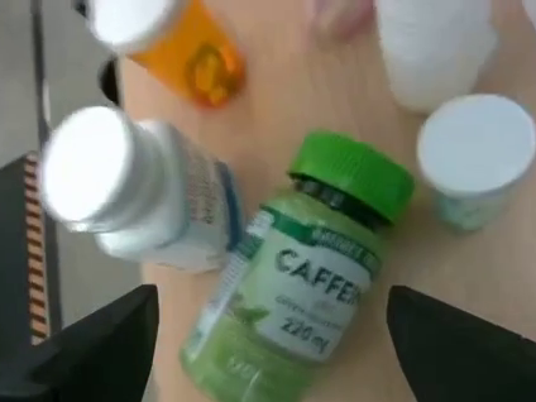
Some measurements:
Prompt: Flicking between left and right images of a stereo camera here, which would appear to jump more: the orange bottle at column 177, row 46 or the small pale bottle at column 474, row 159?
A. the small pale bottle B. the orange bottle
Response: A

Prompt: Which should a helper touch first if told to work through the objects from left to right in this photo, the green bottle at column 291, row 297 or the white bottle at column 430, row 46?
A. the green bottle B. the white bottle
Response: A

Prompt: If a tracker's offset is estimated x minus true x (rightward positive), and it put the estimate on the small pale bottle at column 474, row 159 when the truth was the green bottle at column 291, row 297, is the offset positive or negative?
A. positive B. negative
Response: A

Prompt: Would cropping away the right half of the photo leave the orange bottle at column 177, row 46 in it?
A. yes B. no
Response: A

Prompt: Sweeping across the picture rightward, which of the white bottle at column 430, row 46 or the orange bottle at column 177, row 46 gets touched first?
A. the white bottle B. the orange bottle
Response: B

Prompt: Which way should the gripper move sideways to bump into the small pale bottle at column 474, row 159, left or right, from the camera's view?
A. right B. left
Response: A

